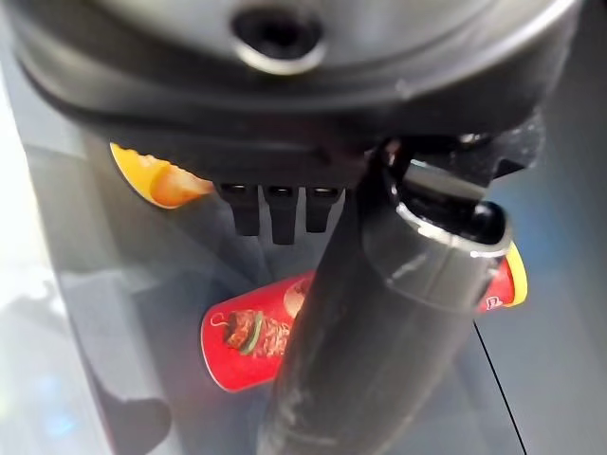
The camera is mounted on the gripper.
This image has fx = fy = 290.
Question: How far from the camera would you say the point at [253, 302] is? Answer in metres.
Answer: Its depth is about 0.193 metres.

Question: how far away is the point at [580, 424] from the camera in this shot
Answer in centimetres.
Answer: 30.0 centimetres from the camera.

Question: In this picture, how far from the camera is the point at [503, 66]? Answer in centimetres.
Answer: 4.5 centimetres from the camera.

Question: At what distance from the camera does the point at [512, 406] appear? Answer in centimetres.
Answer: Its depth is about 31.2 centimetres.

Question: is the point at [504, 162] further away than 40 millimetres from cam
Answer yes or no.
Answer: yes

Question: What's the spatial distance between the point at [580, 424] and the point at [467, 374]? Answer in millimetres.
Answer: Around 126 millimetres.

